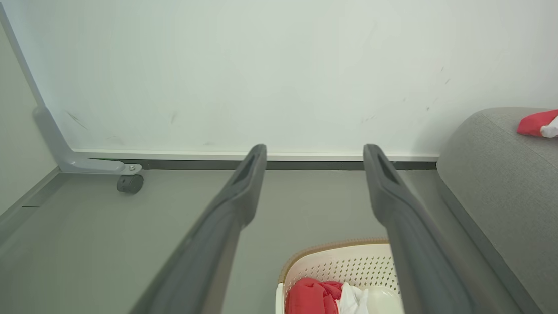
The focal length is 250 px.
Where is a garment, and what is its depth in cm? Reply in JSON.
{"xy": [358, 298], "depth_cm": 47.6}
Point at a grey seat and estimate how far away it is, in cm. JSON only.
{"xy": [539, 195], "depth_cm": 46.2}
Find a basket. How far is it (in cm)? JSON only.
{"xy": [353, 262], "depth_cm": 49.6}
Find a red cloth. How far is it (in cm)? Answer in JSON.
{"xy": [313, 294], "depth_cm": 41.8}
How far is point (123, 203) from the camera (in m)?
0.65
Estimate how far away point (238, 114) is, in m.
0.70
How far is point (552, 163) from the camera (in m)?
0.47
